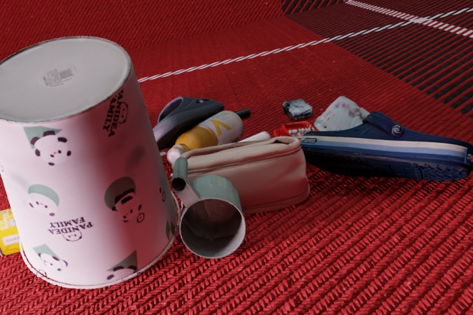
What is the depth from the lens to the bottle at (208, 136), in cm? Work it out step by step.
Edges: (166, 152), (243, 123)
Actual size across the line of sight ≈ 15.3 cm
Size in the image = √((243 - 166)² + (152 - 123)²) = 82 px
Focal length ≈ 640 px
Depth = focal length × actual size / size in the image = 640 × 15.3 / 82 = 119.4 cm
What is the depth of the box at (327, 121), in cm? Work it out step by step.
Edges: (275, 129), (363, 122)
Actual size across the line of sight ≈ 15.3 cm
Size in the image = √((363 - 275)² + (129 - 122)²) = 88 px
Depth = focal length × actual size / size in the image = 640 × 15.3 / 88 = 111.3 cm
